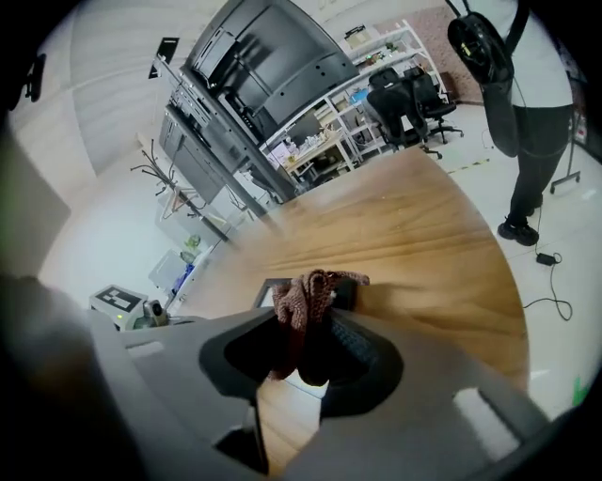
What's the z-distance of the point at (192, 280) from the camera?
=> 89.1 cm
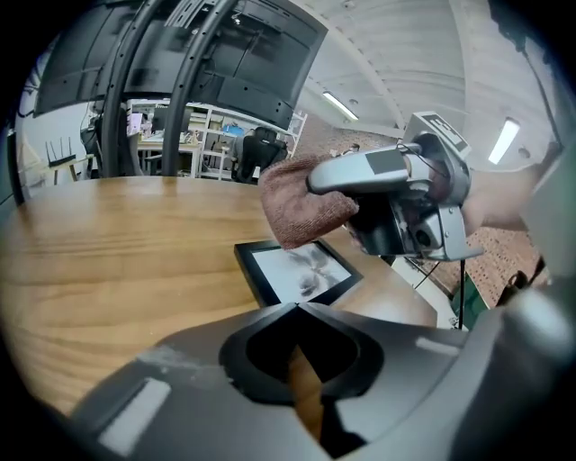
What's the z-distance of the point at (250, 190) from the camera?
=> 40.7 cm
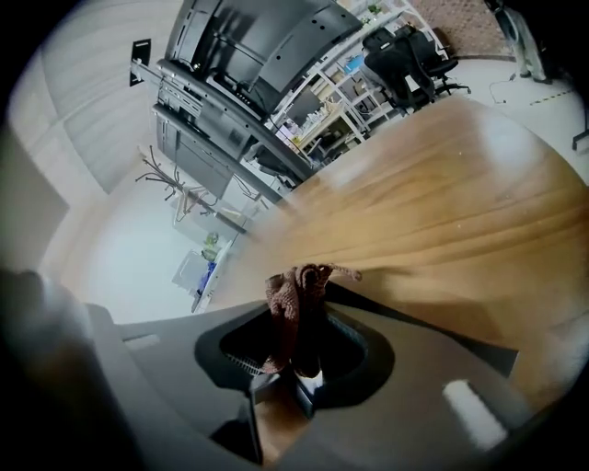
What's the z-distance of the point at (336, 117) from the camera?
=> 140.2 cm
